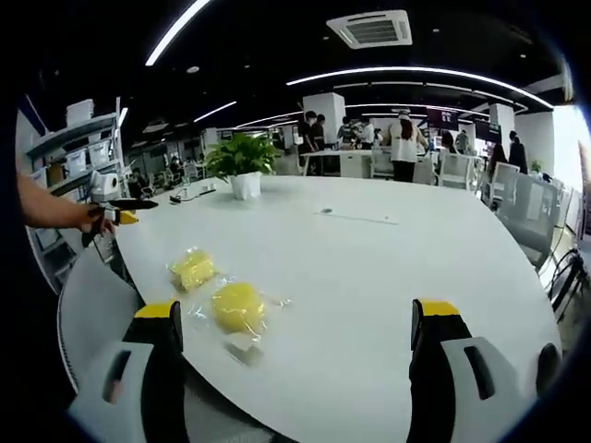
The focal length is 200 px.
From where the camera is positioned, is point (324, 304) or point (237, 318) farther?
point (324, 304)

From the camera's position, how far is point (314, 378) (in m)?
0.17

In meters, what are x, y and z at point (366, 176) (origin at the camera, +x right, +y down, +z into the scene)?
(1.225, -0.731, 3.255)

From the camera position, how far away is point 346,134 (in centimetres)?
420.6

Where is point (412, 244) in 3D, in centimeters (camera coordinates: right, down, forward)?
(28.6, 6.5, 42.1)

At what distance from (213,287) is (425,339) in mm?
380

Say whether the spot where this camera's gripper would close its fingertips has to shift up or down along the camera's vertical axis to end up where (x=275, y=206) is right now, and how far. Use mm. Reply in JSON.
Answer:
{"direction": "up", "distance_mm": 103}

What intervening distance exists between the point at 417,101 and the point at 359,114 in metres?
2.21

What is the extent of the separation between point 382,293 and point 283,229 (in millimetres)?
353

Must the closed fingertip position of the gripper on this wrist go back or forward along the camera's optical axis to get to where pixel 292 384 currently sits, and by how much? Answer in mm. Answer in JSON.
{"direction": "forward", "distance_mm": 42}

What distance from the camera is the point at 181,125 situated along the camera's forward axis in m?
5.22

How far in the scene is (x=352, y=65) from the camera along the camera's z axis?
2971 millimetres

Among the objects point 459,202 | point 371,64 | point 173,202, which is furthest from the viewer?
point 371,64

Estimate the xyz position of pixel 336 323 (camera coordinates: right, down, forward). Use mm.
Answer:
(59, 158, 256)

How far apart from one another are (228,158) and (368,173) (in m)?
3.00

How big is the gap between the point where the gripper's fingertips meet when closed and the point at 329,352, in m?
0.15

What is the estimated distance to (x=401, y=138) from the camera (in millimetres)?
2207

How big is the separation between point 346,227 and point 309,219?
0.433 feet

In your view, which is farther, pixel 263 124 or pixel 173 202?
pixel 263 124

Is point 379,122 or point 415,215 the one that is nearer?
point 415,215

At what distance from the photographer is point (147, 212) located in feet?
3.15

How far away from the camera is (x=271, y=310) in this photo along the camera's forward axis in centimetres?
29.3

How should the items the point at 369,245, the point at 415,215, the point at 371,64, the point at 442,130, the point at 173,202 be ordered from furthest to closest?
1. the point at 371,64
2. the point at 442,130
3. the point at 173,202
4. the point at 415,215
5. the point at 369,245

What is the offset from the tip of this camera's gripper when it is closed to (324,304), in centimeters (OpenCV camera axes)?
(3.4, 8.7, 16.9)

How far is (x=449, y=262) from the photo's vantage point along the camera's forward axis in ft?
1.07

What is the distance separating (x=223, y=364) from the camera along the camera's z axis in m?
0.20

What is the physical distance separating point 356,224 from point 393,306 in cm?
31.9
